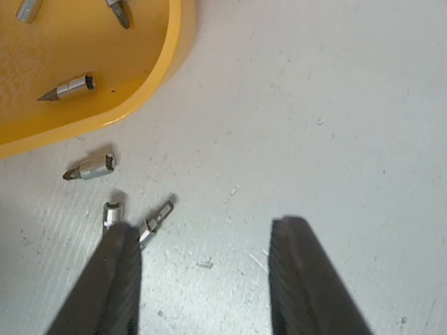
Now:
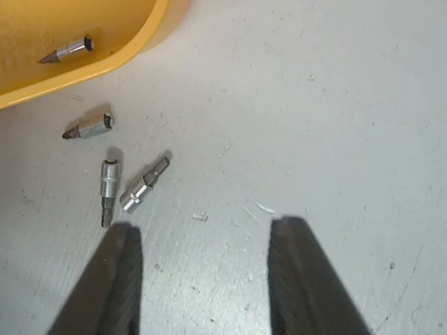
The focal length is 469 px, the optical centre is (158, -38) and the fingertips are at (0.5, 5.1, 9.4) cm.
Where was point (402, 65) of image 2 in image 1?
[413, 111]
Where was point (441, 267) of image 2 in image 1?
out of view
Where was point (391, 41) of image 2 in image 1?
[403, 86]
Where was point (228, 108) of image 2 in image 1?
[234, 151]
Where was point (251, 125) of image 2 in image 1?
[257, 169]
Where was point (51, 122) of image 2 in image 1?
[52, 161]
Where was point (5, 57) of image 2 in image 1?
[4, 93]
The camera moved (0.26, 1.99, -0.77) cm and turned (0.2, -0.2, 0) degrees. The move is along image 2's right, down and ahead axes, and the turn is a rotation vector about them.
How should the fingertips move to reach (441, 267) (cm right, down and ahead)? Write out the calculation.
Same point in image 1: out of view, so can't triangulate
Depth by eye ≈ 21.5 cm
Right of the camera ≈ 12.9 cm
Down from the camera ≈ 13.1 cm
Offset = (right, down, depth) - fingertips = (12.9, 13.1, 21.5) - (0.5, 5.1, 9.4) = (12.4, 8.0, 12.1) cm
Is that point where the fingertips would close? no
